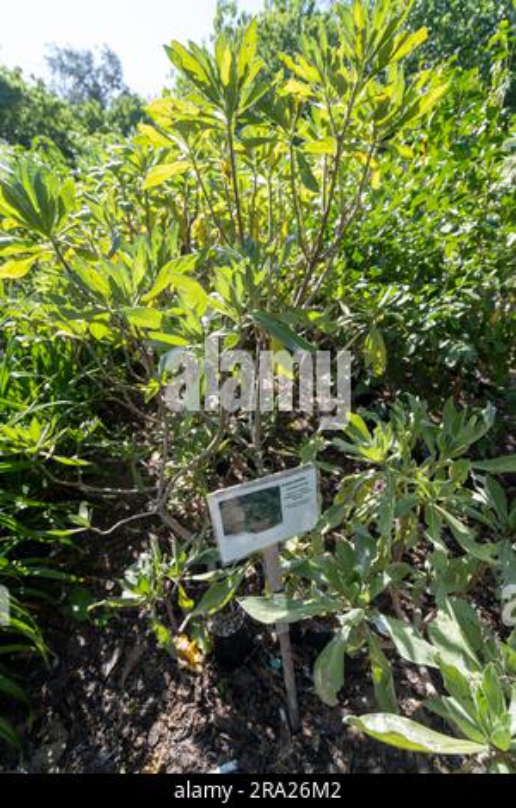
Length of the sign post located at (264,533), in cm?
38.4
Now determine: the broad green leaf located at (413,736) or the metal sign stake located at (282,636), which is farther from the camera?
metal sign stake
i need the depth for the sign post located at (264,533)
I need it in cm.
83.1
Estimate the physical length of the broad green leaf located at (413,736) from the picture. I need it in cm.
16.1
